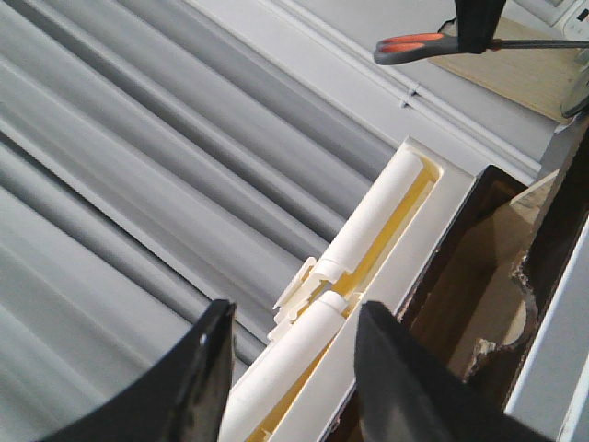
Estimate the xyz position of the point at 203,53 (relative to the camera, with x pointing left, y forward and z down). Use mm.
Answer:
(232, 1162, -379)

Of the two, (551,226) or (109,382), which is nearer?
(551,226)

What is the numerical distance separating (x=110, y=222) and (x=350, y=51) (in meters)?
0.74

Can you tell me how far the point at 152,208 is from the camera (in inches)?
35.58

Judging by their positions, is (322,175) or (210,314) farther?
(322,175)

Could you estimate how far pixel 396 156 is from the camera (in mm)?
413

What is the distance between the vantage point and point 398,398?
0.258 ft

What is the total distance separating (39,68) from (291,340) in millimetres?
985

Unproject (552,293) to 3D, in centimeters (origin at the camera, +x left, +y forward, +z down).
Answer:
(-13.5, 23.9, 4.7)

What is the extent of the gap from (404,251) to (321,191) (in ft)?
2.19

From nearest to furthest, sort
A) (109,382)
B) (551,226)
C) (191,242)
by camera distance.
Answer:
(551,226) < (109,382) < (191,242)

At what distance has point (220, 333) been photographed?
96mm

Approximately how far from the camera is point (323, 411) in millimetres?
301

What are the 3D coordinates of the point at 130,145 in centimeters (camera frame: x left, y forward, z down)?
(33.9, 93.9, -11.9)

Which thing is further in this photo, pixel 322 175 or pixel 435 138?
pixel 435 138

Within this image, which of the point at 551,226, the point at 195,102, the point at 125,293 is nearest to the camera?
the point at 551,226

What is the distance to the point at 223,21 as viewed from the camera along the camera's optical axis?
1203 millimetres

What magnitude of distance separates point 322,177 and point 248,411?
762 millimetres

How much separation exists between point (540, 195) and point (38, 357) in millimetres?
765

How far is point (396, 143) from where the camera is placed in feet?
3.58

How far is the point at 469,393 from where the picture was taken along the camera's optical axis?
7.4cm

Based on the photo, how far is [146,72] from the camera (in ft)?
3.62

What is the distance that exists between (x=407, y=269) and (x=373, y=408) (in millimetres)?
269
